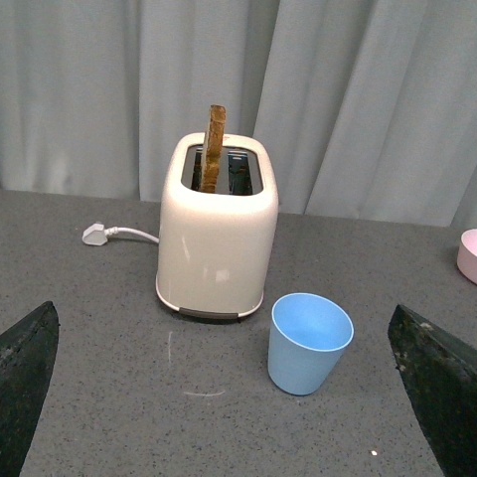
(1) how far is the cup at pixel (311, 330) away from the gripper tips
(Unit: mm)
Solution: ~360mm
